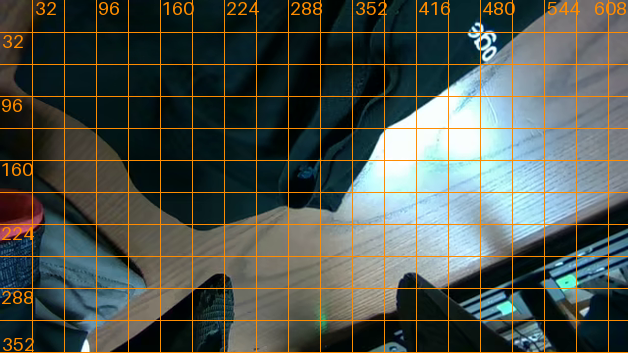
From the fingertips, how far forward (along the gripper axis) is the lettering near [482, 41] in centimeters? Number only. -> 12.3
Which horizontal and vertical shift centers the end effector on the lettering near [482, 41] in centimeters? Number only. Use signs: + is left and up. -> [-9.4, 6.2]
